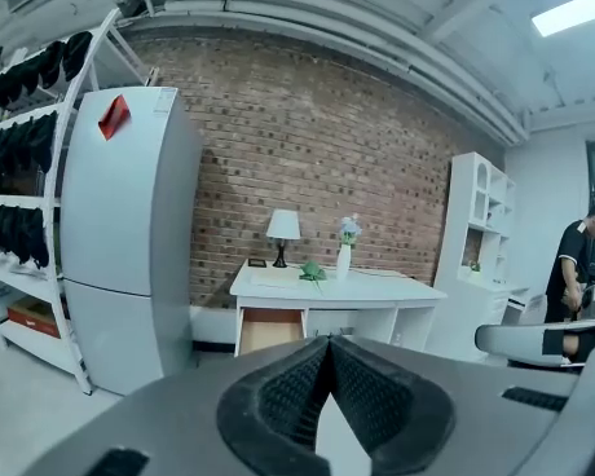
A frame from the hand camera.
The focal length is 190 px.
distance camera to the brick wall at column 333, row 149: 1.39 m
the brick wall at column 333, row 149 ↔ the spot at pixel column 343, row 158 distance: 0.10 m
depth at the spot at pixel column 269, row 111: 1.27 m
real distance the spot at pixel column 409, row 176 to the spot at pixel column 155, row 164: 1.78 m
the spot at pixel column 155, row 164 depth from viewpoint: 0.66 m
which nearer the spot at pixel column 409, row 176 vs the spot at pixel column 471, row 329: the spot at pixel column 471, row 329
